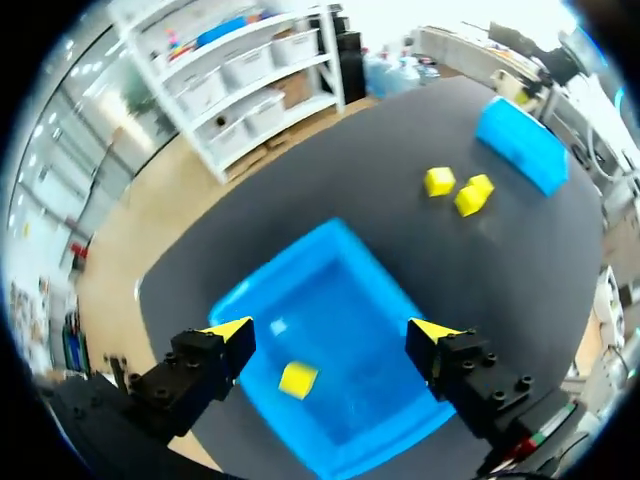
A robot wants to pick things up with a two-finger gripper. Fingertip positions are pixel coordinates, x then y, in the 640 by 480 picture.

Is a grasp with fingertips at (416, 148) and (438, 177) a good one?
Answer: No

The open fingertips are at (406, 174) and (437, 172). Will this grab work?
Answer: No

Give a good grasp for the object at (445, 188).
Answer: [[430, 167], [445, 205]]

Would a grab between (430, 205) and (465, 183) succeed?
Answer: No

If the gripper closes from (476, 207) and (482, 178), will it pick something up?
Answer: No

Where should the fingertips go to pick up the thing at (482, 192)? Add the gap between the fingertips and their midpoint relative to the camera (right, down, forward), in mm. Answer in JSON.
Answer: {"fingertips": [[459, 185], [486, 210]], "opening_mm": 59, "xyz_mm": [224, -74, 268]}

